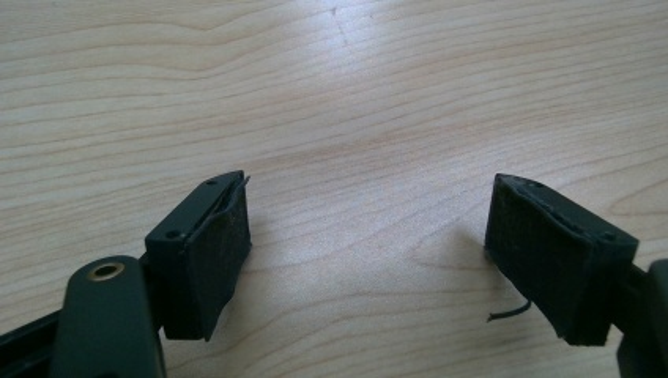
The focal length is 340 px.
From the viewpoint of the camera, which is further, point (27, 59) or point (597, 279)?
point (27, 59)

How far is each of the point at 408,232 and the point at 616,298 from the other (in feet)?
0.18

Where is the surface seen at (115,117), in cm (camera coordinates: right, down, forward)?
(-8.4, -2.8, 13.0)

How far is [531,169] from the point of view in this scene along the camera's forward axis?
12.2 centimetres

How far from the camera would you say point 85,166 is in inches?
4.76

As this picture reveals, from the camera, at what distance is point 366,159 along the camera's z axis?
0.403ft

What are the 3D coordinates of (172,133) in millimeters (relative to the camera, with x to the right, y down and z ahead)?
(-60, -21, 127)

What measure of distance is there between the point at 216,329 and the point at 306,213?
1.71 inches

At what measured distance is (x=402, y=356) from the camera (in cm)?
9.4

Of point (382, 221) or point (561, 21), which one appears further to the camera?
point (561, 21)

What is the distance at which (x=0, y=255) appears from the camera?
10.6cm

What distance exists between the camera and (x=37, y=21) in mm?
153

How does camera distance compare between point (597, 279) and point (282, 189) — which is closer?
point (597, 279)

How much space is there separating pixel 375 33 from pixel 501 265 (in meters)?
0.11

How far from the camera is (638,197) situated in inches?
4.60

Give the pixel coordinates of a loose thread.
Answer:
[508,311]

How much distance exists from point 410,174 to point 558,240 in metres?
0.06

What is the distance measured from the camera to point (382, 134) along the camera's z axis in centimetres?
12.8
